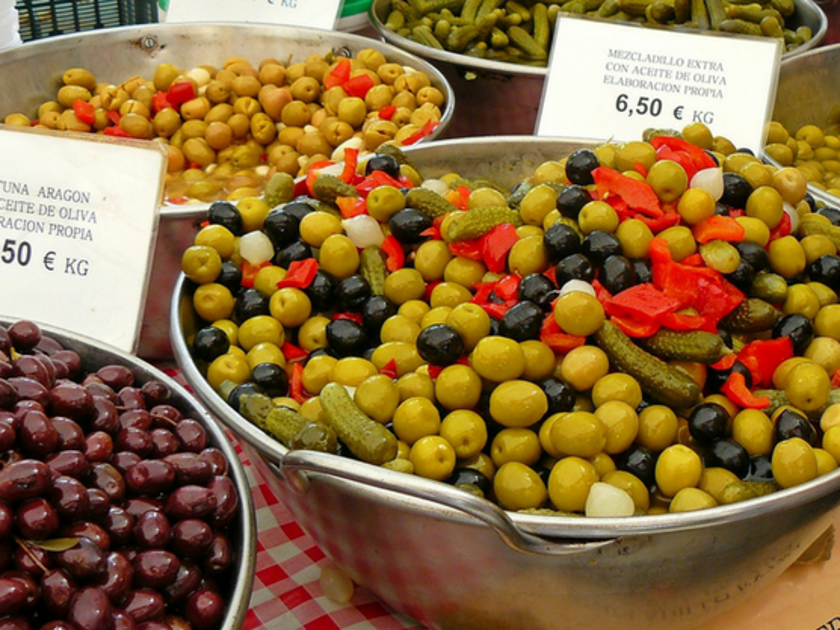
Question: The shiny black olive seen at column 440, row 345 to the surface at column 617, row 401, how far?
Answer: 8.2 centimetres

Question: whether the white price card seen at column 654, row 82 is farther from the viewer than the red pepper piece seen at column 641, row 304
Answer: yes

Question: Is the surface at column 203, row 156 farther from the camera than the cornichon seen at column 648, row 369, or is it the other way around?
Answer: the surface at column 203, row 156

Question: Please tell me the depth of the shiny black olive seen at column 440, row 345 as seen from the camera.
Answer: 57.8 centimetres

